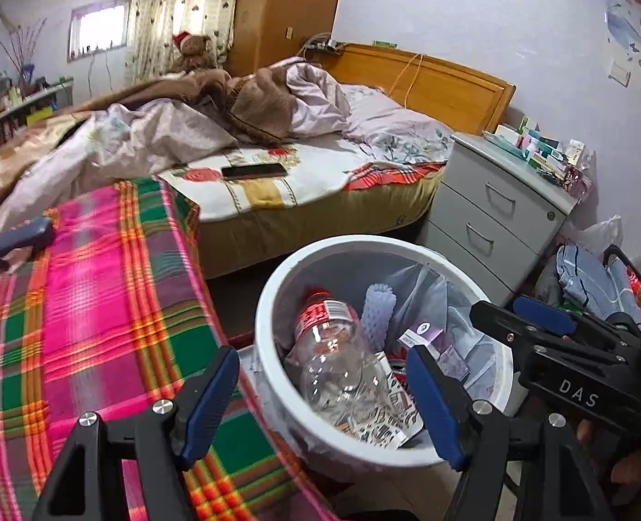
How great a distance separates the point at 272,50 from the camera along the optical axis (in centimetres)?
149.7

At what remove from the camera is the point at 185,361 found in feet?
0.585

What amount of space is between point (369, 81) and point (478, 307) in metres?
1.547

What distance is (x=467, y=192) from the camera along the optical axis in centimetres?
71.7

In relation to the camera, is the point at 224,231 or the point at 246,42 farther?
the point at 246,42

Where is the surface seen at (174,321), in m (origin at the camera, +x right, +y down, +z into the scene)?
(-0.117, 0.047, 0.202)

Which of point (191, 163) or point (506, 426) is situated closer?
point (506, 426)

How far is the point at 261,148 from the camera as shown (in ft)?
2.622

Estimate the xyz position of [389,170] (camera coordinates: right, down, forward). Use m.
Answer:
(0.201, -0.266, 0.788)

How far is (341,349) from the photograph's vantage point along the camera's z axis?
0.667 feet

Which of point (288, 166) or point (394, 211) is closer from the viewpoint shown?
point (288, 166)

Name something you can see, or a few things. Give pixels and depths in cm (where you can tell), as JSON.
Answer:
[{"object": "white trash bin", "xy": [274, 373], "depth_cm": 17.9}, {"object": "clear plastic bottle", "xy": [339, 363]}, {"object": "phone", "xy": [254, 171], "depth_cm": 66.2}, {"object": "pink-green plaid cloth", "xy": [87, 326], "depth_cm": 17.5}]

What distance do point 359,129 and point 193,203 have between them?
2.358ft

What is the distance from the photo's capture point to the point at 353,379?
20.1 centimetres

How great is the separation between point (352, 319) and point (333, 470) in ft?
0.417

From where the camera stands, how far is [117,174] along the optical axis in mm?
502

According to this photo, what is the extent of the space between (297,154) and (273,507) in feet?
2.654

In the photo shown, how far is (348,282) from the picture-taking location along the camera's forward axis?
12.59 inches
